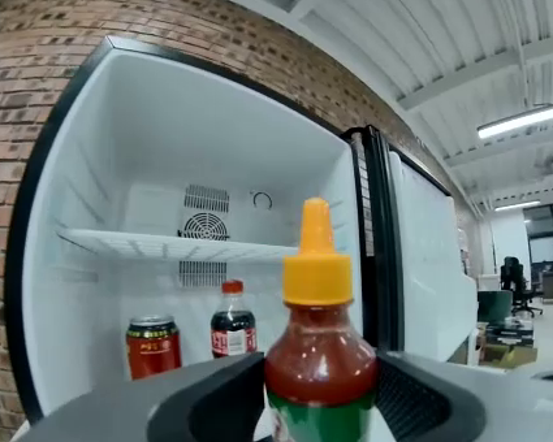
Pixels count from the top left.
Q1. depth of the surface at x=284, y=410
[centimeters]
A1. It's 7.2 cm away.

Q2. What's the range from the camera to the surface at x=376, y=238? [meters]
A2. Roughly 0.268 m from the viewpoint.

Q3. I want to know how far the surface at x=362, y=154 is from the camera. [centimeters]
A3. 32.7 cm, roughly.

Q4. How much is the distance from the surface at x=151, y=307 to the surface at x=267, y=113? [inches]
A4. ~13.9 in

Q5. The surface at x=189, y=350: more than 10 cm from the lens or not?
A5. yep

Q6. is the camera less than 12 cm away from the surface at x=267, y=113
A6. nope

